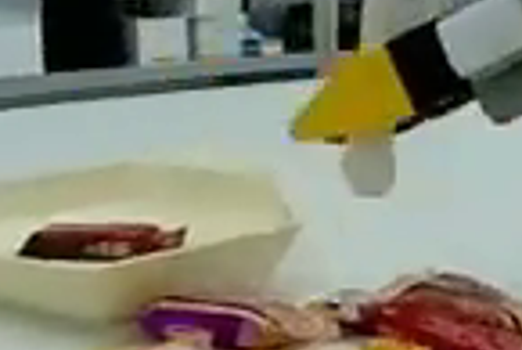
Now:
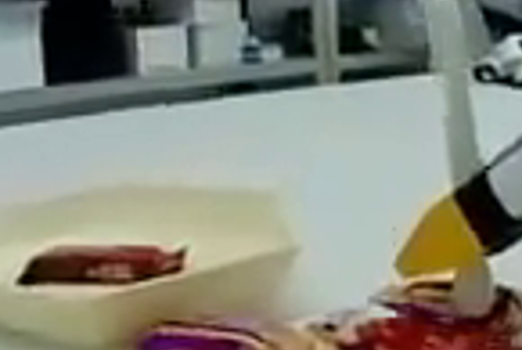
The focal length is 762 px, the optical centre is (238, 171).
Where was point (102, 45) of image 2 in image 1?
[103, 34]
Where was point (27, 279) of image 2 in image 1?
[26, 252]
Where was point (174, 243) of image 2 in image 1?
[174, 221]
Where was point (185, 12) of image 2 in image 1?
[186, 4]
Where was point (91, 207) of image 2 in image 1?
[90, 186]
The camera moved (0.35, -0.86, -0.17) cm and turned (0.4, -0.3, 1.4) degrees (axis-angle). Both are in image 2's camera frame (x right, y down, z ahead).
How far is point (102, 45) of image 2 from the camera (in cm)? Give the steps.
Match in image 1: (103, 34)
Lens distortion: small
Without the rotation = (103, 34) rotated by (-0.4, 0.3, -1.4) degrees = (104, 43)
Disparity in x = 104 - 102 = 2 px, too small to triangulate
Depth by eye ≈ 267.9 cm
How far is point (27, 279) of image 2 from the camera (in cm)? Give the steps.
Match in image 1: (26, 252)
Lens distortion: too large to triangulate
Depth by eye ≈ 40.4 cm
